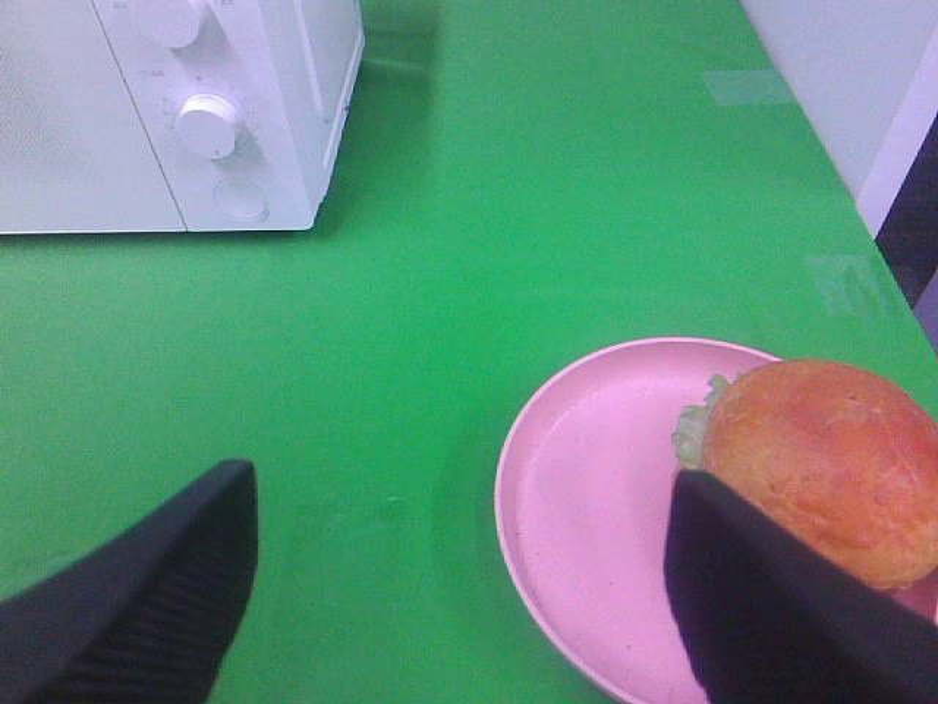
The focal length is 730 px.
Q: After going 0.4 m forward, am I still short of the round pink plate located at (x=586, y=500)? Reply YES or NO.
A: NO
Q: If the hand keeps moving straight where it points, how far until the fingertips are level with the burger? Reply in plain English.
A: 0.109 m ahead.
Q: Camera view: the round pink plate left or right of the gripper? Reply in plain English.
A: Pretty sure it's right.
Q: What's the lateral misalignment of the burger relative to the jaws? Reply in plain English.
A: Probably 0.121 m to the right.
